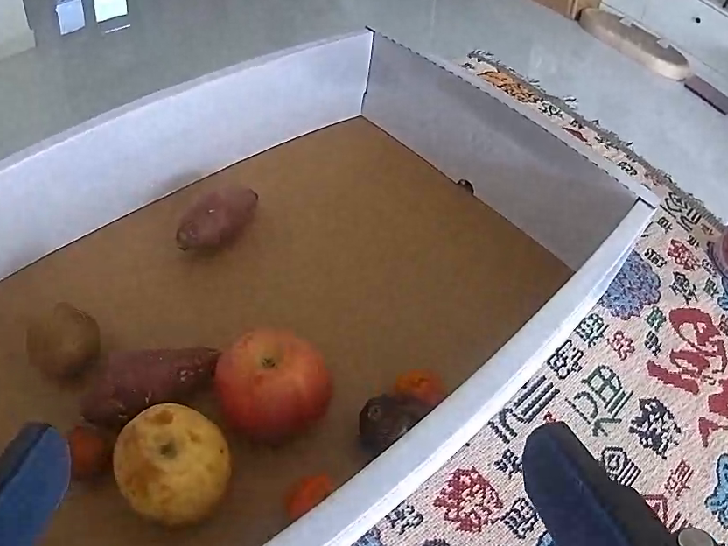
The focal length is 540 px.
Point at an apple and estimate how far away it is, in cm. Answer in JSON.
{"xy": [272, 378], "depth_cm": 28.2}
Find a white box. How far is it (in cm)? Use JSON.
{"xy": [150, 149], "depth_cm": 40.2}
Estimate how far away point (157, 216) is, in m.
0.432
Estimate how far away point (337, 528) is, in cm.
19.2
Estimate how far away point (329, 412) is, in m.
0.326
